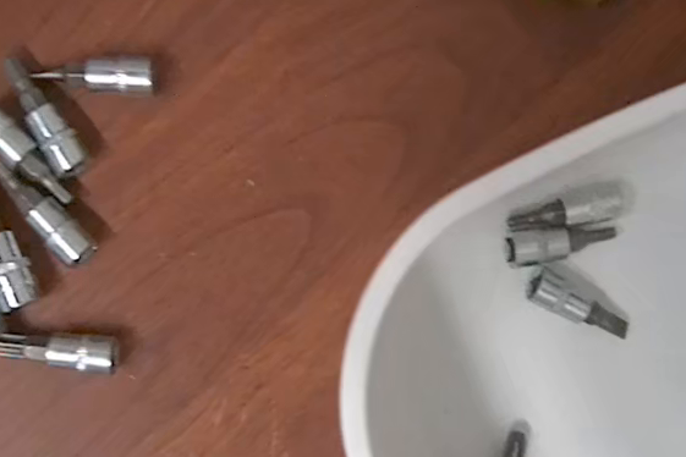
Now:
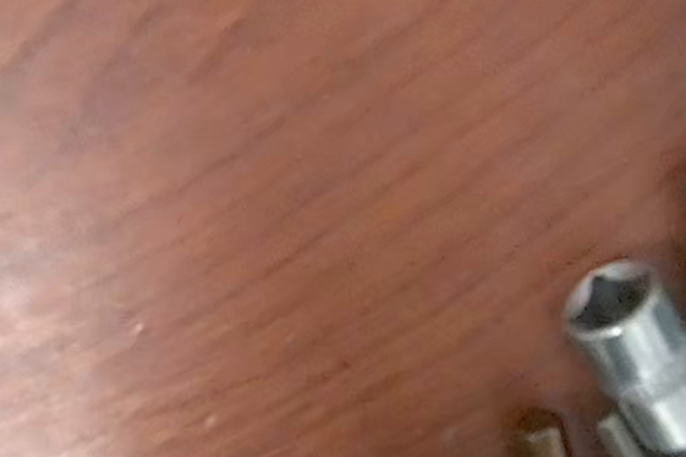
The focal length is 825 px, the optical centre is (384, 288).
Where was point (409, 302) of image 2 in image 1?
out of view
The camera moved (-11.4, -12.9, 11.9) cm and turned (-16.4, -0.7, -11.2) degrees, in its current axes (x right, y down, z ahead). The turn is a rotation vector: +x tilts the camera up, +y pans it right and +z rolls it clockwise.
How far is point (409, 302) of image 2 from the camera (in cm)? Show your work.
In image 1: out of view, so can't triangulate
Depth ≈ 8.7 cm
